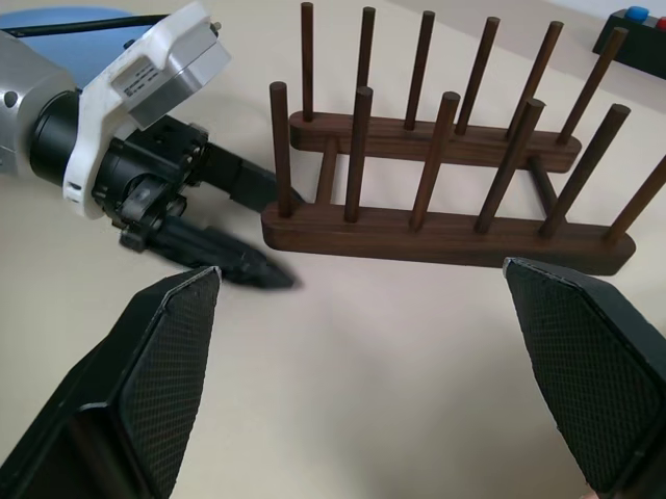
> Which is the more faraway one, the spot at pixel (377,174) or the spot at pixel (450,240)?
spot at pixel (377,174)
> Which is nearest the camera out of the spot at pixel (552,279) and the spot at pixel (340,147)?
spot at pixel (552,279)
> Is the spot at pixel (339,295) set back farther from the camera than the spot at pixel (246,390)? Yes or no?
Yes.
> Length of the straight line joining the spot at pixel (190,132) and the spot at pixel (340,147)? In metres, please.
0.122
> Taking depth into account, what's the distance between the spot at pixel (552,279) and the spot at pixel (450,240)? In metres, please.
0.152
